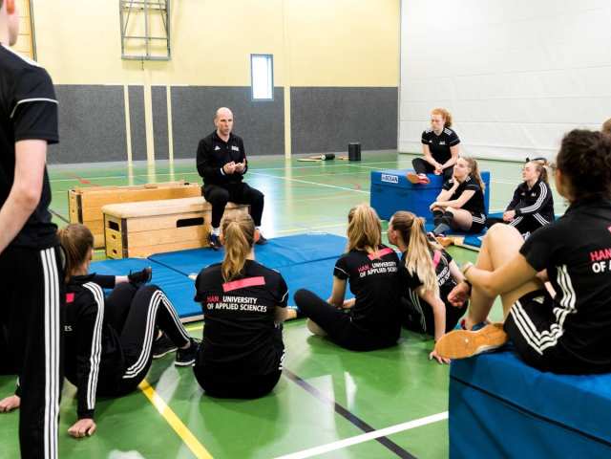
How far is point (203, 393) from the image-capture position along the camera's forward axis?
348cm

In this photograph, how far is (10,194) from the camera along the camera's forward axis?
1.74 metres

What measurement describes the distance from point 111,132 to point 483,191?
432 inches

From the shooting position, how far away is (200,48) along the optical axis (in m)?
16.9

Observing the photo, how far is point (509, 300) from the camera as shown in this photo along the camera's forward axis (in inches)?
103

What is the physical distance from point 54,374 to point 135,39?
15227 mm

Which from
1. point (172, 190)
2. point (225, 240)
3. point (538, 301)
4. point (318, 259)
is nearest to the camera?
point (538, 301)

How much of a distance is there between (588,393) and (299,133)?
16.9 m

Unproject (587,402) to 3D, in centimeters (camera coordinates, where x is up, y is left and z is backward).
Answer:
(-54, -89, -215)

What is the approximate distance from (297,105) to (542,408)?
54.9 ft

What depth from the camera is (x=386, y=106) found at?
64.9 feet

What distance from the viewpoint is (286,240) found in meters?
7.07

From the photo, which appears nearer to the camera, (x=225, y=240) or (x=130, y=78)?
(x=225, y=240)

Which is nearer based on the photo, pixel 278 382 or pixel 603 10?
pixel 278 382

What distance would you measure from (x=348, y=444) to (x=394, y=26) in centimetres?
1770

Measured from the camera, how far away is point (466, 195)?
7.51m

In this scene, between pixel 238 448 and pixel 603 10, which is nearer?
pixel 238 448

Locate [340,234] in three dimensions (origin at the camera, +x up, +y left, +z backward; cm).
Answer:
(-6, -39, -769)

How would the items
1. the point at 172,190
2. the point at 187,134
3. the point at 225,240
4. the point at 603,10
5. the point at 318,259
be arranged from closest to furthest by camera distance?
the point at 225,240, the point at 318,259, the point at 172,190, the point at 603,10, the point at 187,134

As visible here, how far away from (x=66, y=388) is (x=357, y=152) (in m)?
14.4

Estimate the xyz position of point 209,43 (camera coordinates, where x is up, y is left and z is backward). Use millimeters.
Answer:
(4588, 2372, -16918)

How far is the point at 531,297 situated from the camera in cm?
251

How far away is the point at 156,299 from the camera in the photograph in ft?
11.7
